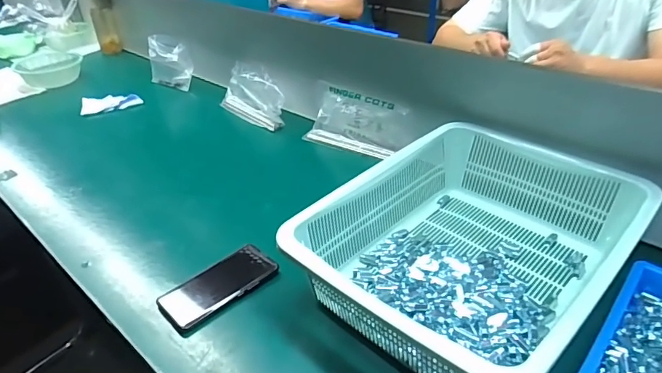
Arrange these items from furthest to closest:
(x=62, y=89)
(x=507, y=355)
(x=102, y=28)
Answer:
(x=102, y=28) → (x=62, y=89) → (x=507, y=355)

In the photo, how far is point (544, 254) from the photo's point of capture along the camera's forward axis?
693 millimetres

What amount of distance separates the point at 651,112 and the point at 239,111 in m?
0.82

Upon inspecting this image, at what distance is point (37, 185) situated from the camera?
0.87m

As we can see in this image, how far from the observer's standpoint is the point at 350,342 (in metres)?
0.56

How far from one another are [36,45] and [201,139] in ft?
2.82

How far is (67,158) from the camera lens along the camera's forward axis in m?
1.03

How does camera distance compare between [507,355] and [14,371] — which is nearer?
[507,355]

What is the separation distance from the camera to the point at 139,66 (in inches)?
58.57

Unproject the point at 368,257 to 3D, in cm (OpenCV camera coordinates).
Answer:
(5.3, 10.5, 68.1)

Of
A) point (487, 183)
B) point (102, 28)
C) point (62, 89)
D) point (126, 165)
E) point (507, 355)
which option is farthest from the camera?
point (102, 28)

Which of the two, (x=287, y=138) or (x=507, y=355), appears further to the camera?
(x=287, y=138)

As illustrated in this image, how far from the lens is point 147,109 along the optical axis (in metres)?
1.28

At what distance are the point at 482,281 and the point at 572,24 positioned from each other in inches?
35.69

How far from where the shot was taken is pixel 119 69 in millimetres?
1502

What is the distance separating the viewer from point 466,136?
784 mm

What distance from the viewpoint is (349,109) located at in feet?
3.09

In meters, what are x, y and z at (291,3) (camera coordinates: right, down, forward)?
(-0.140, -0.637, 1.628)

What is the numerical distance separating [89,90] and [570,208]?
4.179ft

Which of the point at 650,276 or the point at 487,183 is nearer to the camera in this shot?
the point at 650,276

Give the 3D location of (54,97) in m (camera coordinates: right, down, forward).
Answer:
(-0.794, -0.255, 1.290)

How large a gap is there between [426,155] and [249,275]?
0.34 meters

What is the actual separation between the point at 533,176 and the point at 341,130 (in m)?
0.38
